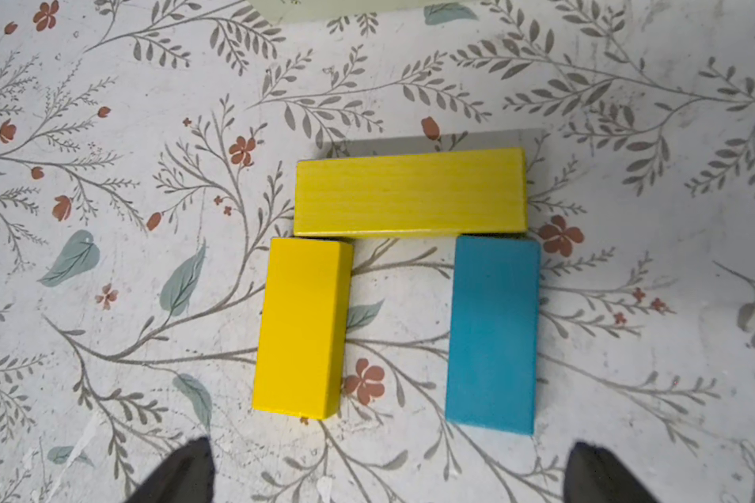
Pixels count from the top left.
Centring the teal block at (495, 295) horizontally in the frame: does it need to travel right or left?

left

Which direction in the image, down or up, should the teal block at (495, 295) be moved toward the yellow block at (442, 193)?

up

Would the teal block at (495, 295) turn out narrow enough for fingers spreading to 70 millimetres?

Yes

